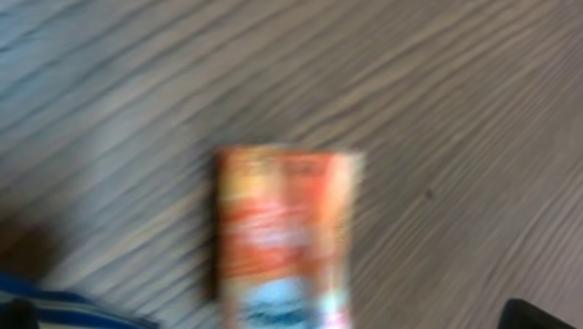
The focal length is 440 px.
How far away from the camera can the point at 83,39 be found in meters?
0.15

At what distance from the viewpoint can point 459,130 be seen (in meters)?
0.28

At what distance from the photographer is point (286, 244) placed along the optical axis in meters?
0.17

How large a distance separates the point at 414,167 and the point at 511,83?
112 millimetres

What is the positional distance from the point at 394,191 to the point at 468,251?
0.08m

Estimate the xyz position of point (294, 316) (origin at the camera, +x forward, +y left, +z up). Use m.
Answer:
(0.172, -0.001, -0.059)

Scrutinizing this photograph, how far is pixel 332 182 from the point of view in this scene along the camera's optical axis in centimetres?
17.6

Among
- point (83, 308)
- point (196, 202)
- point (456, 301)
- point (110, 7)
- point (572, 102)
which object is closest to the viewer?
point (83, 308)

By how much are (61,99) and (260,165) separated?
0.249 ft

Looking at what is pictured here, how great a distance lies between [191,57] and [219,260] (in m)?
0.09

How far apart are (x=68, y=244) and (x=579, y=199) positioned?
38.7cm

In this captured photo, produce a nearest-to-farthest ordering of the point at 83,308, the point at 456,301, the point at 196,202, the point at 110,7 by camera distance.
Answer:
the point at 83,308
the point at 110,7
the point at 196,202
the point at 456,301

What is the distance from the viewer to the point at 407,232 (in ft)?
0.83

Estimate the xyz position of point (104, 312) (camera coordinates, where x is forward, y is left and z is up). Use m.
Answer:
(0.128, 0.056, -0.045)

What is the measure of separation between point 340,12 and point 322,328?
0.15 meters

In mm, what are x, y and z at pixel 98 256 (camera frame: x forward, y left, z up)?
(157, 71, -34)

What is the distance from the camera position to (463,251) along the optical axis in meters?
0.28

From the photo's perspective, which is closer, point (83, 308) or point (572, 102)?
point (83, 308)

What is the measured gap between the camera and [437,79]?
26.4 centimetres

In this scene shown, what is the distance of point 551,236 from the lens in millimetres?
349

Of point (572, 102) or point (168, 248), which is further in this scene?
point (572, 102)

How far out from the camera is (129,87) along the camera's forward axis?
161 millimetres

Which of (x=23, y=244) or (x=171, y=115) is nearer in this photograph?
(x=23, y=244)
